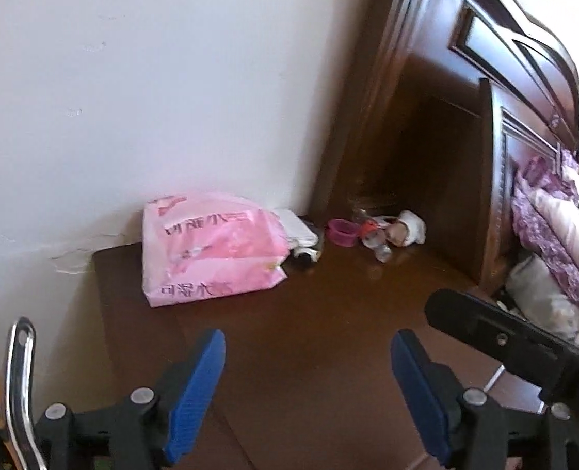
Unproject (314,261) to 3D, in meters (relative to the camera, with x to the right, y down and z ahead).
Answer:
(0.028, 0.031, 0.360)

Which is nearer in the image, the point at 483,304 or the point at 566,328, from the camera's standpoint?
the point at 483,304

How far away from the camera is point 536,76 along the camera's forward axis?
552 mm

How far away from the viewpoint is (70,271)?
11.74 inches

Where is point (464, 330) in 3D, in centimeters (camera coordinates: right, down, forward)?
(7.3, 4.0, 11.4)

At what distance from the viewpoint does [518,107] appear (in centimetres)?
41.6

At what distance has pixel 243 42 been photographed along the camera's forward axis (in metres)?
0.268

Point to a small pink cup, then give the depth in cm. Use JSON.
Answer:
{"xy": [341, 231], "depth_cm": 42.7}

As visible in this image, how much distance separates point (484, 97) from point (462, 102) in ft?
0.224

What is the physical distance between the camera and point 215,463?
0.164 metres

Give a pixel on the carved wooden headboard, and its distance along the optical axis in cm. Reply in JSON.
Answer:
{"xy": [499, 52], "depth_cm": 41.5}

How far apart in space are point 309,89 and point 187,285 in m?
0.251

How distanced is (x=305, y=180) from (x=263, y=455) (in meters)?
0.333

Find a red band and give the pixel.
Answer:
[370, 228]

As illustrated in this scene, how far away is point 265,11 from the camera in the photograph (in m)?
0.256

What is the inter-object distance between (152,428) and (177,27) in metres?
0.293

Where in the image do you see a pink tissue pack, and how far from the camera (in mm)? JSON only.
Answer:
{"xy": [210, 248], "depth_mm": 276}

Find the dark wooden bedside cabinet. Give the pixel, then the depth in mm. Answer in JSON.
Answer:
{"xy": [319, 311], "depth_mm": 305}

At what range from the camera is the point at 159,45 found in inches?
9.00

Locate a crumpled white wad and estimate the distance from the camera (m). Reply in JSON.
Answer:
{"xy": [406, 228], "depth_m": 0.421}

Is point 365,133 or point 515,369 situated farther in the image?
point 365,133

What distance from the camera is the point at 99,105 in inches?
9.09

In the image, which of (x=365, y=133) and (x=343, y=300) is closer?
(x=343, y=300)
